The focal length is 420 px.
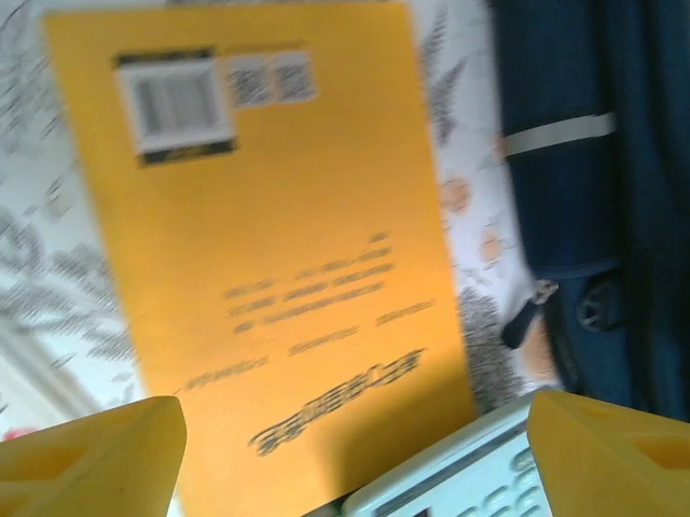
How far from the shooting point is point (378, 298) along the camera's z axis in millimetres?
188

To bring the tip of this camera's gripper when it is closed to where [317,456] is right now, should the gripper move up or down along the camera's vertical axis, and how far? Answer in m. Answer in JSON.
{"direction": "down", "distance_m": 0.052}

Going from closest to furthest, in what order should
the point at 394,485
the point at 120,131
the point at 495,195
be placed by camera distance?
the point at 120,131
the point at 394,485
the point at 495,195

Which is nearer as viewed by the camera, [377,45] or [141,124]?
[141,124]

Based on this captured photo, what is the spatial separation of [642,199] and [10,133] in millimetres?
277

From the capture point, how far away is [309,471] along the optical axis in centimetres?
18.1

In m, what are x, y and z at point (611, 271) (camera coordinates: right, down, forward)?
(0.146, 0.007, 0.231)

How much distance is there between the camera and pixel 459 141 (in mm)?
221

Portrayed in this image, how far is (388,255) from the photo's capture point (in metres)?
0.19

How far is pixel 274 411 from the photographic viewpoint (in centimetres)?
17.3

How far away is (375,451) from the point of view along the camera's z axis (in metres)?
0.19

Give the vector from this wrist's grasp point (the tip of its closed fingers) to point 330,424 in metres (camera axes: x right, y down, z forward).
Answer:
(-0.010, 0.038, 0.090)

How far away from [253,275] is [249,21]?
0.10 metres

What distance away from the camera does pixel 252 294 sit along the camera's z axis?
0.17 metres

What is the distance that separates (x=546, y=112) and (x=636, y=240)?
0.278 feet

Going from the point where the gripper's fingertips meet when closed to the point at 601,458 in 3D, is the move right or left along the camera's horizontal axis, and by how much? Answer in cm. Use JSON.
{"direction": "right", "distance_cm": 4.0}

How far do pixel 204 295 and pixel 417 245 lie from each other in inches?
3.78

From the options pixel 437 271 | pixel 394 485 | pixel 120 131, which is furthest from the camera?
pixel 437 271

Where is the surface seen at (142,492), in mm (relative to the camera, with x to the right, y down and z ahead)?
(-38, 44, 78)

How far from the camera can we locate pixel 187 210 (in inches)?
6.08

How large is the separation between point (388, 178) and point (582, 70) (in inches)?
4.45

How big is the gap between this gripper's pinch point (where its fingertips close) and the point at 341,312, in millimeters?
89

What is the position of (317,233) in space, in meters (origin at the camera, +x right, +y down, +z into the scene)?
(-0.013, -0.011, 0.175)

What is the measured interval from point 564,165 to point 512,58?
6.0 centimetres

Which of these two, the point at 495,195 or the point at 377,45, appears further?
the point at 495,195

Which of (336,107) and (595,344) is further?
(595,344)

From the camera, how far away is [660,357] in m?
0.24
